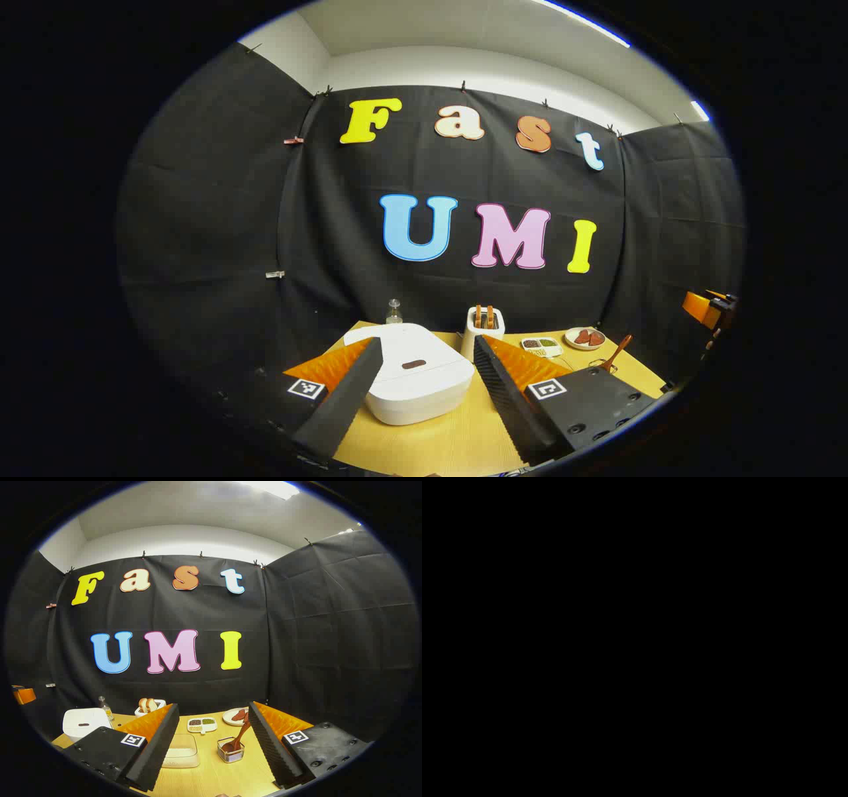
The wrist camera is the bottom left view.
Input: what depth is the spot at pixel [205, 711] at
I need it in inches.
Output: I'd say 35.4 in.
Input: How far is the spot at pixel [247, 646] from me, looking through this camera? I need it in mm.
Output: Somewhere near 1065 mm.
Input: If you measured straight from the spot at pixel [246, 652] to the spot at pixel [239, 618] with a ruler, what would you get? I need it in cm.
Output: I'd say 29.9 cm.
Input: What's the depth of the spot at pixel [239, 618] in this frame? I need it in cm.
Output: It's roughly 108.5 cm from the lens.
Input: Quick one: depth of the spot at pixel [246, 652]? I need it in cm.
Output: Its depth is about 105.7 cm.
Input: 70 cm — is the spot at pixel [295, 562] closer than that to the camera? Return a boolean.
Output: False
